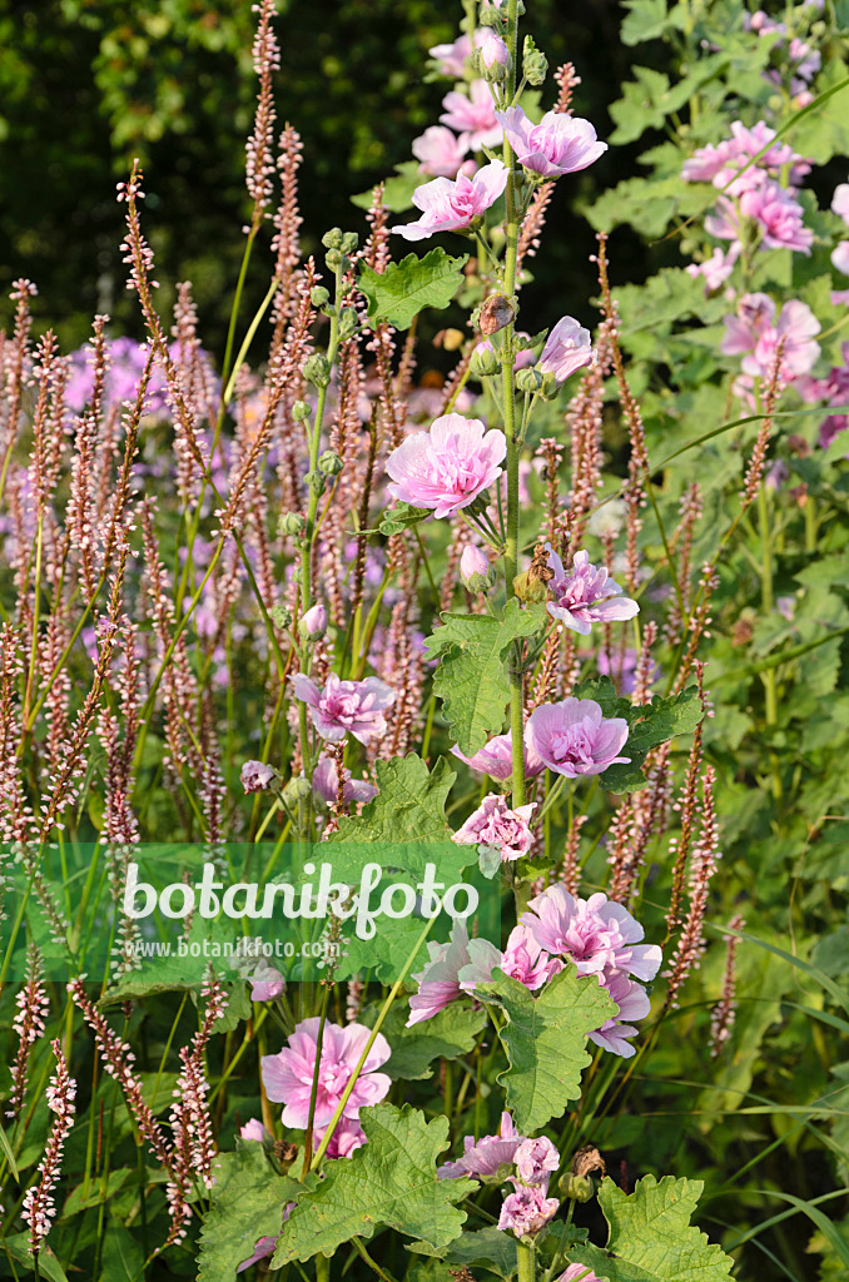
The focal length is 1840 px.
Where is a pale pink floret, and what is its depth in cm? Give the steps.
Location: (590, 933)
Edge pixels: (529, 905), (659, 964)
Size in pixels = √((659 − 529)² + (964 − 905)²) = 143 px
Actual size ≈ 7.5 cm
Depth = focal length × actual size ÷ size in pixels = 1840 × 7.5 ÷ 143 = 96.5 cm
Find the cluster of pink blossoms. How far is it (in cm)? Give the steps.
Location: (546, 955)
Edge pixels: (413, 975), (659, 955)
Size in pixels = √((659 − 413)² + (975 − 955)²) = 247 px
Actual size ≈ 13.0 cm
Depth = focal length × actual size ÷ size in pixels = 1840 × 13.0 ÷ 247 = 96.8 cm
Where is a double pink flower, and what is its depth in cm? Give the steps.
Location: (445, 465)
Edge pixels: (393, 497), (501, 433)
Size in pixels = √((501 − 393)² + (497 − 433)²) = 126 px
Actual size ≈ 6.5 cm
Depth = focal length × actual size ÷ size in pixels = 1840 × 6.5 ÷ 126 = 94.9 cm
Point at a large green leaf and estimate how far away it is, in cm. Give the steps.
Location: (380, 1188)
Edge pixels: (274, 1252), (446, 1144)
Size in pixels = √((446 − 274)² + (1252 − 1144)²) = 203 px
Actual size ≈ 10.4 cm
Depth = focal length × actual size ÷ size in pixels = 1840 × 10.4 ÷ 203 = 94.3 cm
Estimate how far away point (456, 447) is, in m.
0.963
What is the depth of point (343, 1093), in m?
1.007
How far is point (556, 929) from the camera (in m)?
0.962
